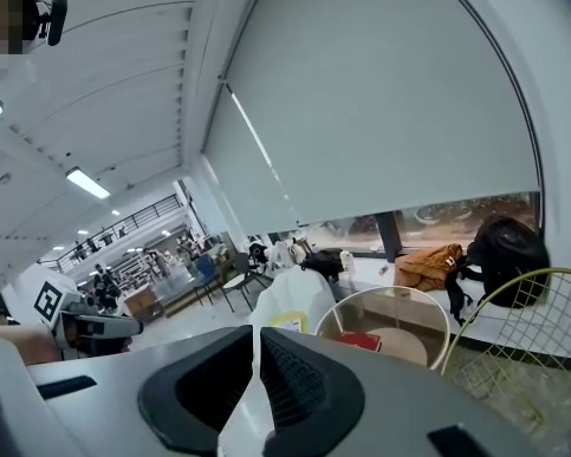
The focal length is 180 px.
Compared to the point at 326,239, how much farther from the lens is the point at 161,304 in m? 1.09 m
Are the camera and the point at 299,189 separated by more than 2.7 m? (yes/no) No
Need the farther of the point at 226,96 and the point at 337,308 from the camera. The point at 226,96
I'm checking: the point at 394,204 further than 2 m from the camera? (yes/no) No
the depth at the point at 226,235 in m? 3.63 m
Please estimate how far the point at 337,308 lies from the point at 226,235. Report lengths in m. 3.11 m
